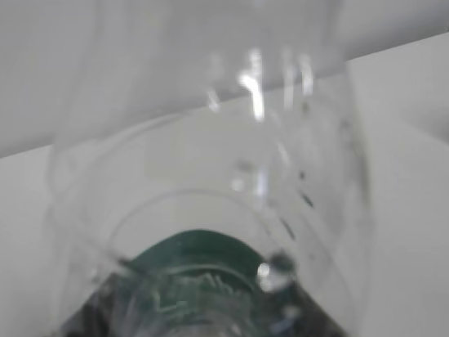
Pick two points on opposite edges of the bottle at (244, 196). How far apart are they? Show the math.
Physical size ≈ 20.9 cm
Edge pixels: (52, 196), (369, 196)
Size in the image = 369 − 52 = 317 px
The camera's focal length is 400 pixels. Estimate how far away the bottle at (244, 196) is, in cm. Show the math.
Distance = focal length × physical size ÷ size in the image = 400 × 20.9 ÷ 317 = 26.4 cm
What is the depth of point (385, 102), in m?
0.397
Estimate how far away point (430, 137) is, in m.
0.345
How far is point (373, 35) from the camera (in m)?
0.501
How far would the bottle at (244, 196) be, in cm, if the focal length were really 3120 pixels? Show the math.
Distance = focal length × physical size ÷ size in the image = 3120 × 20.9 ÷ 317 = 205.7 cm
